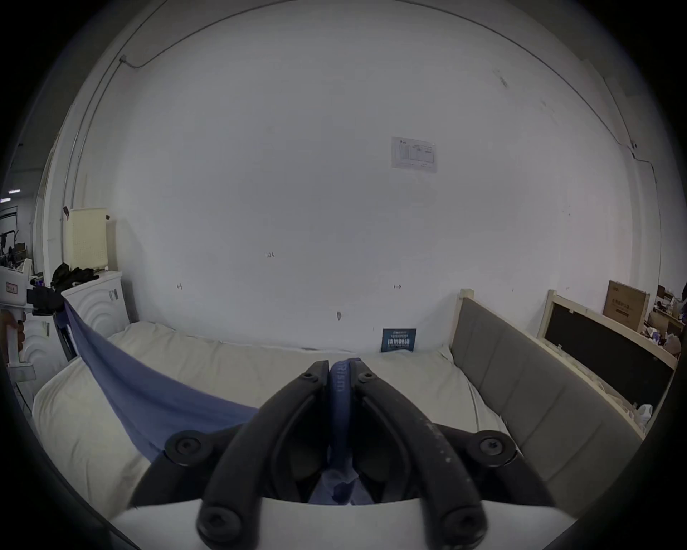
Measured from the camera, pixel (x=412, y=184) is 33.5 inches away.
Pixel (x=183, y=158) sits 32.6 inches from the camera.
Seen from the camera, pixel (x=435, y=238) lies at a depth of 35.3 inches.
